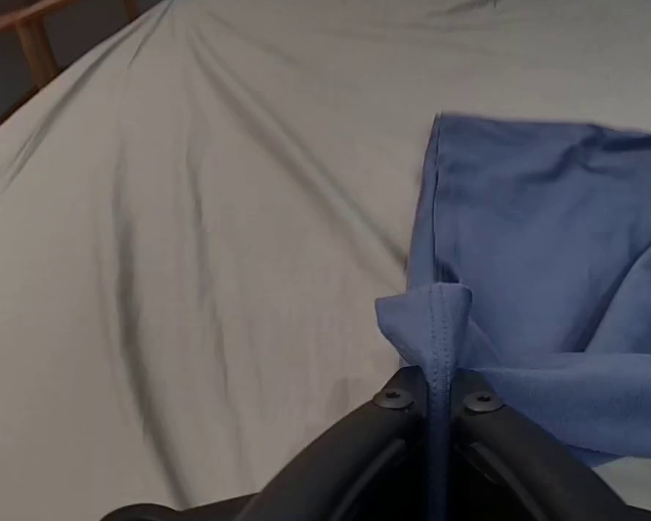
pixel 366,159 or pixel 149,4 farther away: Pixel 149,4
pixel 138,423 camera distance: 11 inches
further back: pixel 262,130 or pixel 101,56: Pixel 101,56
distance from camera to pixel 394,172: 16 inches
